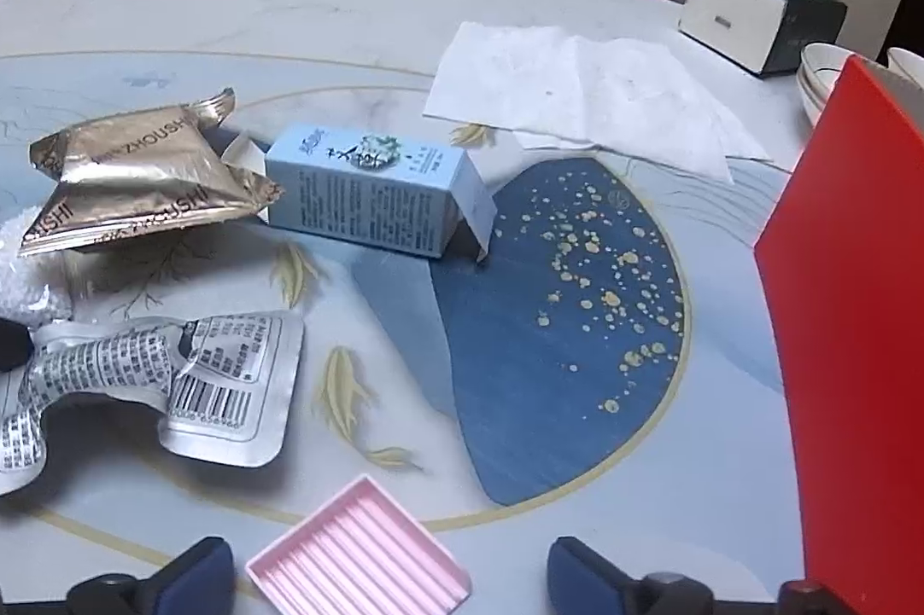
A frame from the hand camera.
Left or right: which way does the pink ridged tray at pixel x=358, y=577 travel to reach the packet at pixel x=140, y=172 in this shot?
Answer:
left
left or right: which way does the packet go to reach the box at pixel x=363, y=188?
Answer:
right
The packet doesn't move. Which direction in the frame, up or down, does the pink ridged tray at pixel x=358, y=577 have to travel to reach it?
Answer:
up
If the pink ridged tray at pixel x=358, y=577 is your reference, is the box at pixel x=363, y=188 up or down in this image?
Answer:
up
